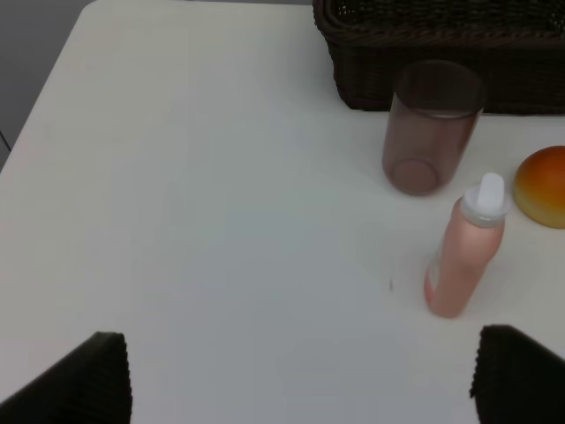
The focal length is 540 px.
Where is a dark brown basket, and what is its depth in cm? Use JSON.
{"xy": [508, 40], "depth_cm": 44.2}
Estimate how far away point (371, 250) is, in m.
0.439
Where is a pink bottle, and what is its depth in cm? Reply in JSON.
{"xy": [475, 227], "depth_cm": 33.1}
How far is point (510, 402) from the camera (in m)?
0.099
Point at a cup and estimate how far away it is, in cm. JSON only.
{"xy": [440, 96], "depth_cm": 40.1}
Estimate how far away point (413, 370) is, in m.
0.380
